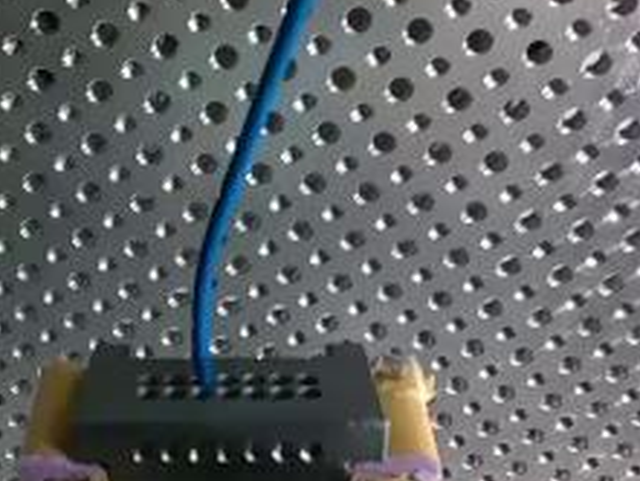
If I'm looking through this camera, how far away is the spot at pixel (574, 285)? 341 millimeters.
Could you estimate how far the spot at pixel (33, 204) is from the camera? 311 millimeters.
Please verify whether the lens is less than 100 millimeters from the spot at pixel (351, 181). Nope.
Work out how far the spot at pixel (198, 65) is from the camera's viewpoint. 288 millimeters.
From where this photo was taken, how far away is the spot at pixel (589, 128)? 307 millimeters.
is the spot at pixel (383, 155) closer than 700 millimeters to the camera Yep.
Tell me how far into the scene the spot at pixel (456, 24) sits, measured from the camera. 286 millimeters.
Estimate how far the spot at pixel (456, 24) lies from the spot at pixel (351, 181) in the physical scene. 63 millimeters.
